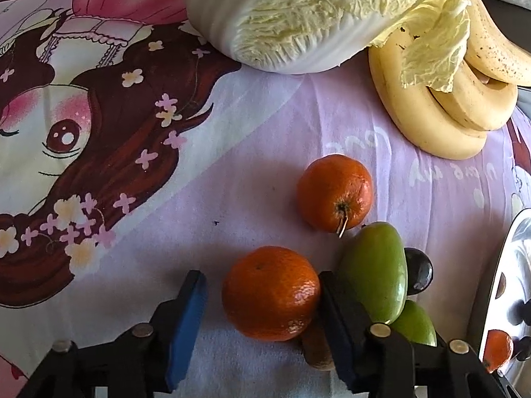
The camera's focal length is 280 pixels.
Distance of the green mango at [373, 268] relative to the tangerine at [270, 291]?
approx 4.8 cm

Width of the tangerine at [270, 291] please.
Around 3.8 cm across.

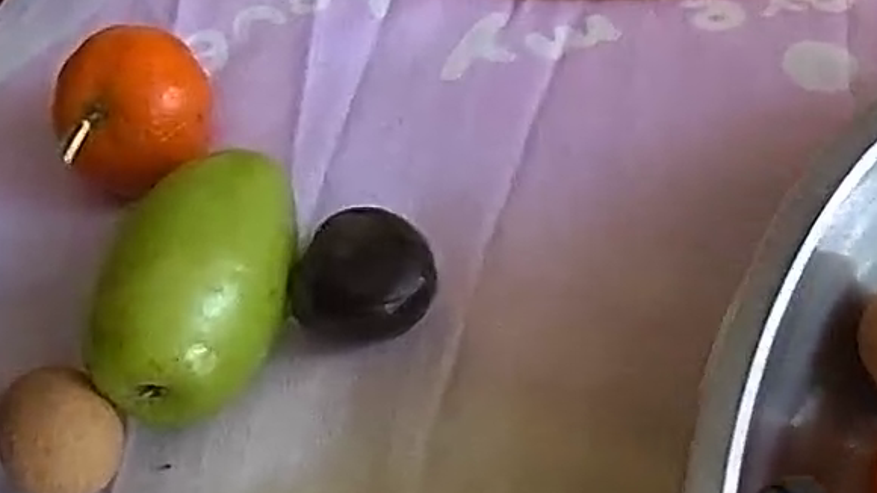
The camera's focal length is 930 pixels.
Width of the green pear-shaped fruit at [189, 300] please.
Around 3.5 cm across.

